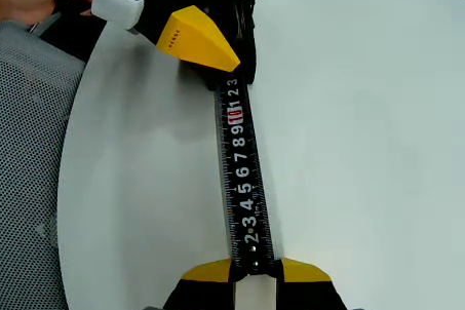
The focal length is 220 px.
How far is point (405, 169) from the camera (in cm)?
13.4
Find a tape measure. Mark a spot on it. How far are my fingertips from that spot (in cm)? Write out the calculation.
Where the fingertips would meet: at (263, 251), depth ≈ 12.5 cm
Tape measure: at (244, 197), depth ≈ 11.6 cm
Forward = object depth - fingertip depth = 11.6 - 12.5 = -0.9 cm
Right of the fingertips ≈ -1.1 cm
Down from the fingertips ≈ -3.7 cm
Straight-line distance = √(forward² + right² + down²) = √((-0.9)² + (-1.1)² + (-3.7)²) = 4.0 cm
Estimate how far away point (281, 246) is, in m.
0.127
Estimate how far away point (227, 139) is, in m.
0.128
